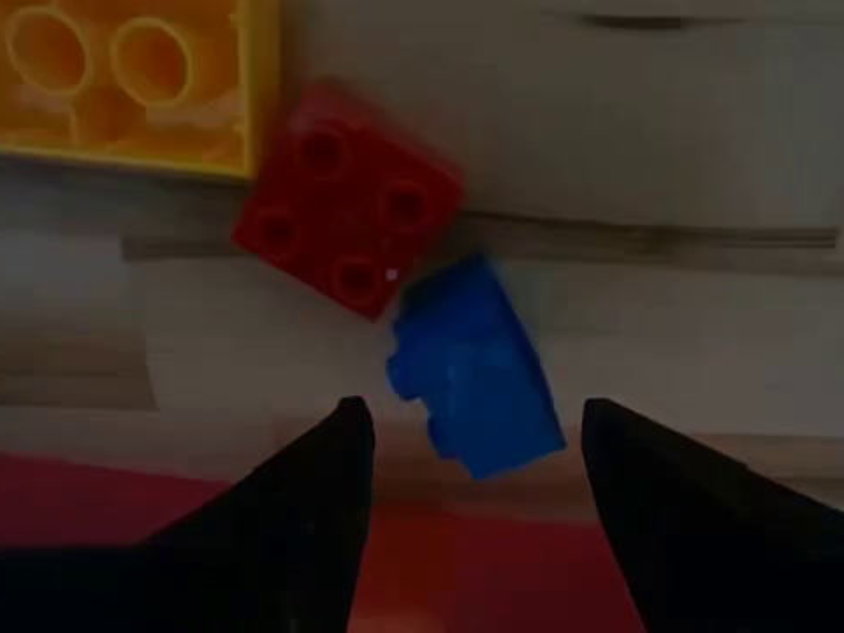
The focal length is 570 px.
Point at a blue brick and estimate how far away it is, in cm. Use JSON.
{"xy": [470, 373], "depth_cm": 10.0}
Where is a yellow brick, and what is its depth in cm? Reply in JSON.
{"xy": [65, 80], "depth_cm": 9.0}
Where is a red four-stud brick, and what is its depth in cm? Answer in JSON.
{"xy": [349, 199], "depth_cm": 9.7}
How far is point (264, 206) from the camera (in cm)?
9.7
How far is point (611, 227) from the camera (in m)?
0.12
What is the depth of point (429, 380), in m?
0.10
